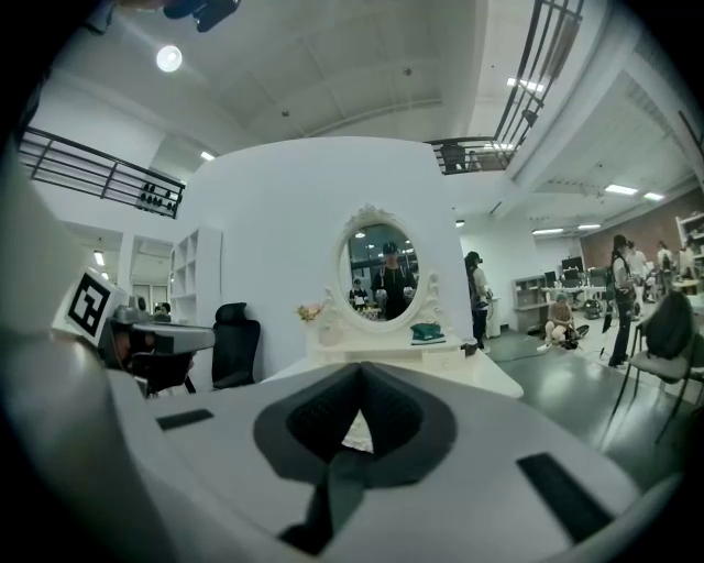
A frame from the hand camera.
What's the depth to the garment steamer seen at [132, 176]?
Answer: Not visible.
